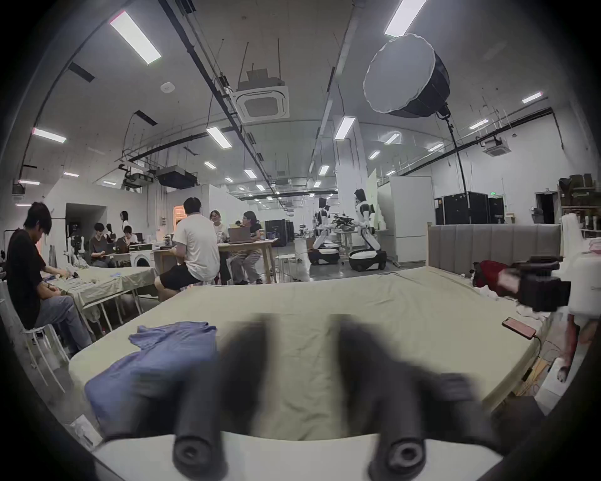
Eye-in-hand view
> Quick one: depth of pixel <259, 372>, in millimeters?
Maybe 399 mm.
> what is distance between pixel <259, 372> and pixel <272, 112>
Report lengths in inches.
Estimated: 153.5 in.
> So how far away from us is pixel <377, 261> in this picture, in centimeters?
Pixel <377, 261> sits about 302.5 cm away.
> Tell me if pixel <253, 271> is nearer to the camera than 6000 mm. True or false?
True.
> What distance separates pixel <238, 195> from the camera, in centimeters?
Approximately 839.8 cm.
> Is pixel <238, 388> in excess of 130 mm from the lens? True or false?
True.
